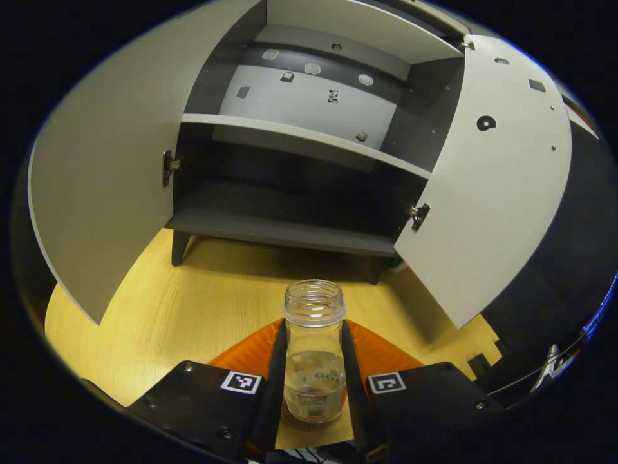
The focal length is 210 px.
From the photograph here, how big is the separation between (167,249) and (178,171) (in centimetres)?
20.2

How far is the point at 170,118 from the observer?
180mm

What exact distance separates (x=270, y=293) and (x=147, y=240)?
0.23 metres

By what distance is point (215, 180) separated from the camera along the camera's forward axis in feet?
1.47

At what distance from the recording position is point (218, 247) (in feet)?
1.37

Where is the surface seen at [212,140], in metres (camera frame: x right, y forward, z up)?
(-0.247, 0.433, 0.264)

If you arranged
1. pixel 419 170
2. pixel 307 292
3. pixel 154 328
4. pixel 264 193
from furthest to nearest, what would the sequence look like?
pixel 264 193 > pixel 419 170 > pixel 154 328 > pixel 307 292

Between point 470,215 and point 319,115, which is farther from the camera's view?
point 319,115

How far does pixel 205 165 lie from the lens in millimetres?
459

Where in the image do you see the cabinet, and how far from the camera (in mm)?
(291,193), 491 mm

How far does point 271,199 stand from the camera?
0.43 m

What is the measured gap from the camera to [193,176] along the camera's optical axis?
38.3 cm

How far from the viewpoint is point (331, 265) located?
46.1 cm

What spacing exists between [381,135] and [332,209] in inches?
12.49

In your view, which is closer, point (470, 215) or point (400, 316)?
point (470, 215)

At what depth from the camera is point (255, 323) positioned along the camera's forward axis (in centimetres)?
28.9

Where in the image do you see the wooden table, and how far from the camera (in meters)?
(207,309), 0.283 meters

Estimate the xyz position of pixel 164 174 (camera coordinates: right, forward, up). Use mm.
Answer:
(-196, 218, 88)

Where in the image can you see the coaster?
(288, 415)

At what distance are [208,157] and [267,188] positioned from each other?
0.617ft
